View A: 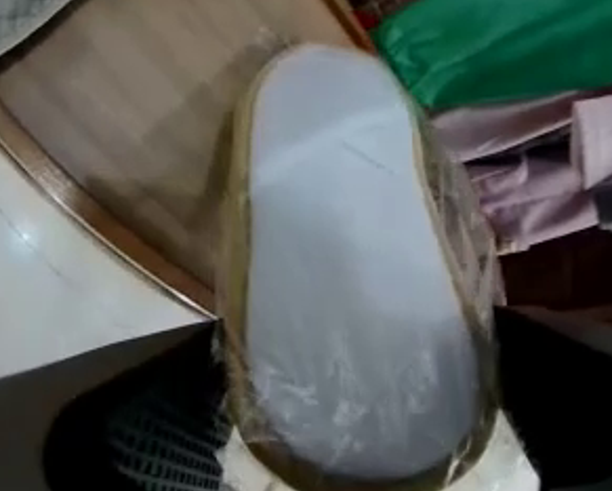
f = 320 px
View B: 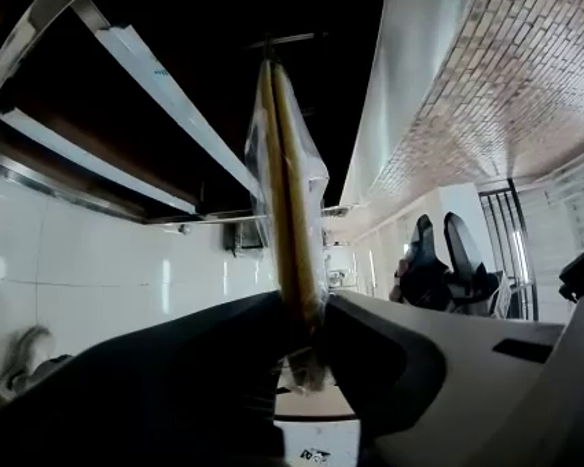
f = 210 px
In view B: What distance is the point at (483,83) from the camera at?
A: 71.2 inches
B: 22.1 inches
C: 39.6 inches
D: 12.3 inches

B

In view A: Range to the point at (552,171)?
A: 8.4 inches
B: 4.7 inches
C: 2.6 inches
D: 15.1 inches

D

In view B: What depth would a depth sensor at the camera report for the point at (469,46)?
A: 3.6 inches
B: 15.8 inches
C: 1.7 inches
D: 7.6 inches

B

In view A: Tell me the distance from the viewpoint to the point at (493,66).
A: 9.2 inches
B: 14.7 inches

A

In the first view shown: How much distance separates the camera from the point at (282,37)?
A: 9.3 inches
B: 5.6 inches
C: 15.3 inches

A

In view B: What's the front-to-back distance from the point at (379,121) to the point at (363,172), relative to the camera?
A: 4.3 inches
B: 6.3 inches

B

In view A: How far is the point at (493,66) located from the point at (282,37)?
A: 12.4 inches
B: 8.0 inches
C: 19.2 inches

B

